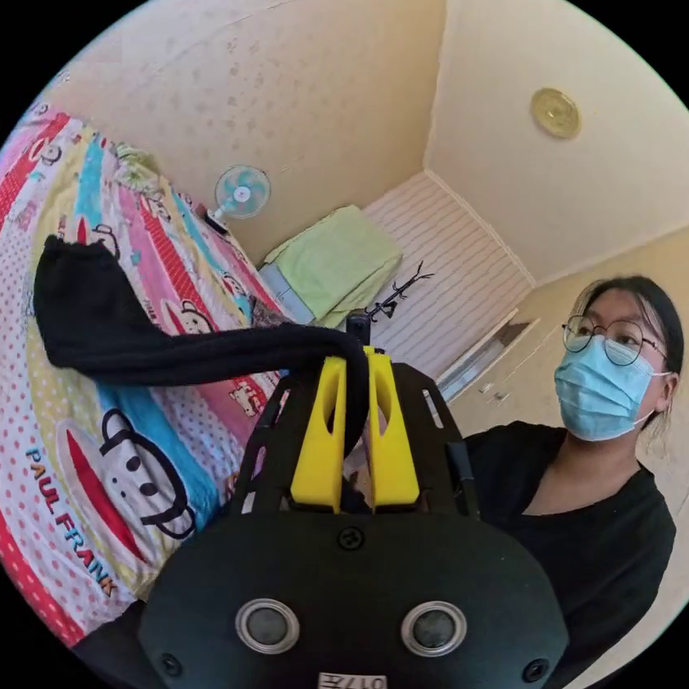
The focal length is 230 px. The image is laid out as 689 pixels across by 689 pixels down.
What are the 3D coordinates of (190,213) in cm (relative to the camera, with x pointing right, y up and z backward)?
(-108.2, 91.7, -127.3)

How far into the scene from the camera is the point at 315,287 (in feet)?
9.001

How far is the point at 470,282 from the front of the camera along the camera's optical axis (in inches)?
114.48

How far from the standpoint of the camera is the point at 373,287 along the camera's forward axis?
2.875 m

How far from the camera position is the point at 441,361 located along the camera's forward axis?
302.6 centimetres

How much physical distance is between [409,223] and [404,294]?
1.074m

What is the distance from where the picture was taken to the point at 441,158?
2489 mm

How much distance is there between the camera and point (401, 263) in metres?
3.032

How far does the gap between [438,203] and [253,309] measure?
319.2 cm

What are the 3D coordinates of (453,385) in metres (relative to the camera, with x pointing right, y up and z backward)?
(1.342, -0.497, -2.628)

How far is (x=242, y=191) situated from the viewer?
1.458 m

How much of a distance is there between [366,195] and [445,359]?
2546 millimetres

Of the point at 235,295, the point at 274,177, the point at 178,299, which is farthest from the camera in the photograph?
the point at 274,177

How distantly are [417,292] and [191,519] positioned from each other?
318.5 centimetres

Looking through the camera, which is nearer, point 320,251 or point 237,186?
point 237,186

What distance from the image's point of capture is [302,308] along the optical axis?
2753 mm

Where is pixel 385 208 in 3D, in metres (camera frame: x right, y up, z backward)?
(0.566, 1.994, -3.039)

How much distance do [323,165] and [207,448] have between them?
8.662 feet

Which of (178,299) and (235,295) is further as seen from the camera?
(235,295)

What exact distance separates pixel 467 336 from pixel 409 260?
1335mm

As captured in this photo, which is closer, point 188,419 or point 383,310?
point 188,419

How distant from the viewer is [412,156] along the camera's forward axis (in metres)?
2.507

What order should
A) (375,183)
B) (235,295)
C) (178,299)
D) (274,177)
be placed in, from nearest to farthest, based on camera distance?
(178,299) < (235,295) < (274,177) < (375,183)
